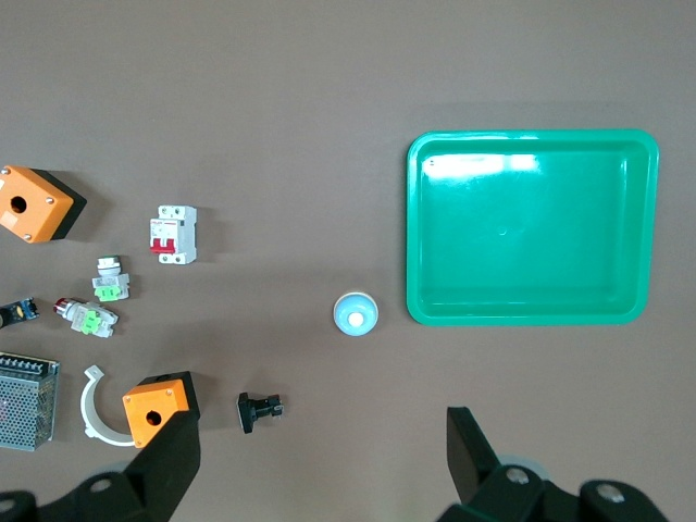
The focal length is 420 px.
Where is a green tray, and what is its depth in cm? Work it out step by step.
Location: (532, 313)
Endpoints: (407, 227), (653, 227)
Size in the image = 653 − 407 = 246 px
Real size ≈ 33.1 cm
Depth = focal length × real size ÷ size in the image = 420 × 33.1 ÷ 246 = 56.5 cm
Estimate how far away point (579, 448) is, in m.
0.64
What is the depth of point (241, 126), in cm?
58.3
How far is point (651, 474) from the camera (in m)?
0.64
